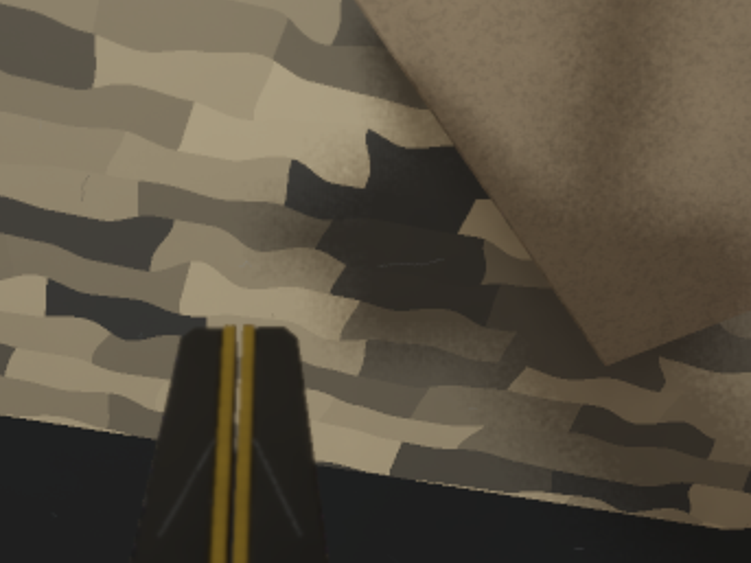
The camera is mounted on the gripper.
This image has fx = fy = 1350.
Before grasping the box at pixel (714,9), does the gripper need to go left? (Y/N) N
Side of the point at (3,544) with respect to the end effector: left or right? Looks like left.
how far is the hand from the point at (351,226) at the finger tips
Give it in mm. It's 167 millimetres.
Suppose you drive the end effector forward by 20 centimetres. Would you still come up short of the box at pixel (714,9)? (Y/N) N
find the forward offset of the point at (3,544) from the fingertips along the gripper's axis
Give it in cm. Around 12.4 centimetres forward.
